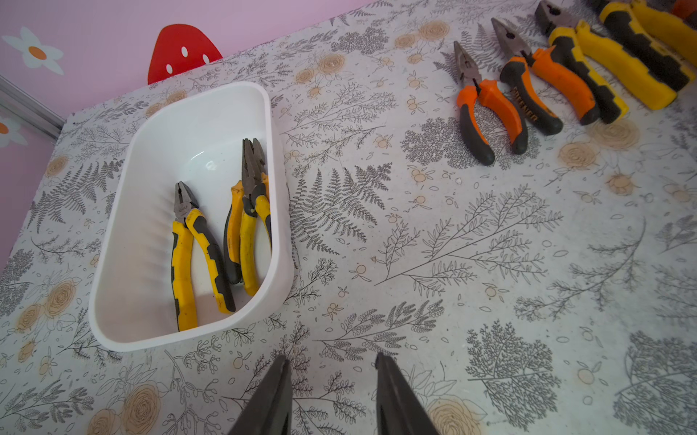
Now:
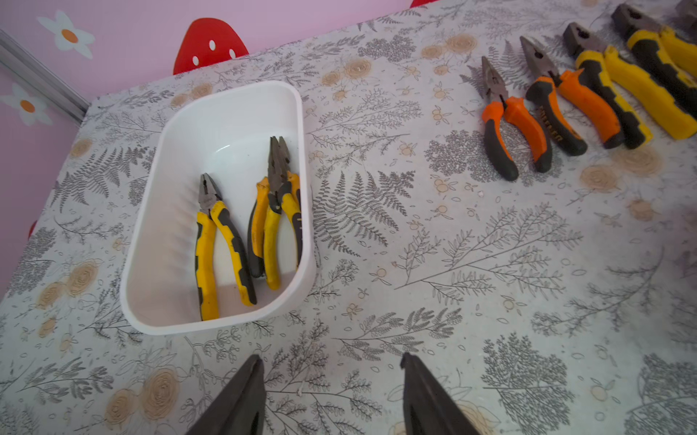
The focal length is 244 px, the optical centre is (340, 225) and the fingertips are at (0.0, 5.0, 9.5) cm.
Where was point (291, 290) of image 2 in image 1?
[262, 293]
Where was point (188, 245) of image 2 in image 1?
[164, 257]
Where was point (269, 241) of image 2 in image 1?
[246, 246]
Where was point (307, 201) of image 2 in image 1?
[278, 201]
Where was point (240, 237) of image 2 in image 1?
[216, 244]
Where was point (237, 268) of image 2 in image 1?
[213, 276]
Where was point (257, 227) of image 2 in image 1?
[232, 232]
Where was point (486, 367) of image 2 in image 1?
[471, 358]
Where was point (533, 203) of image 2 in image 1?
[512, 186]
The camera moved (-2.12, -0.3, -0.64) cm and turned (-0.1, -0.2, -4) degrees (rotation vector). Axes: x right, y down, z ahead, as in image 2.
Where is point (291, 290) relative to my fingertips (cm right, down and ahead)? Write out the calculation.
Same point in image 1: (262, 293)
Lens distortion: small
Without the rotation = (262, 293) rotated by (0.1, 0.2, 4) degrees = (258, 287)
Disparity in x = 258 - 291 = -33 px
Pixels from centre = 258 - 340 = -82 px
Depth = (focal length * move right - pixels from centre * move ahead) / disparity = (244 * (-2.12) - (-82) * (-0.64)) / (-33) = (-517.28 - 52.48) / (-33) = -569.76 / (-33) = 17.3 cm
Right of the camera: about -3.5 cm
Down from the camera: about 4.3 cm
Offset = (right, down, depth) - fingertips = (-3.5, 4.3, 17.3) - (0.0, 5.0, 9.5) = (-3.5, -0.7, 7.8) cm
If I closed now, would that point be between the fingertips? no
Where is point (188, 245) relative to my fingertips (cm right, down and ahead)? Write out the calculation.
Same point in image 1: (164, 257)
Lens distortion: small
Without the rotation = (164, 257) rotated by (0.1, 0.2, 4) degrees = (164, 244)
Disparity in x = 164 - 188 = -24 px
Pixels from centre = 164 - 340 = -176 px
Depth = (focal length * move right - pixels from centre * move ahead) / disparity = (244 * (-2.12) - (-176) * (-0.64)) / (-24) = (-517.28 - 112.64) / (-24) = -629.92 / (-24) = 26.2 cm
Right of the camera = (x - centre x) * depth / focal length = (188 - 340) * 26.2 / 244 = -16.3 cm
Down from the camera = (y - centre y) * depth / focal length = (245 - 225) * 26.2 / 244 = 2.1 cm
Offset = (right, down, depth) - fingertips = (-16.3, 2.1, 26.2) - (0.0, 5.0, 9.5) = (-16.3, -2.9, 16.7) cm
If I closed now, would that point be between the fingertips? no
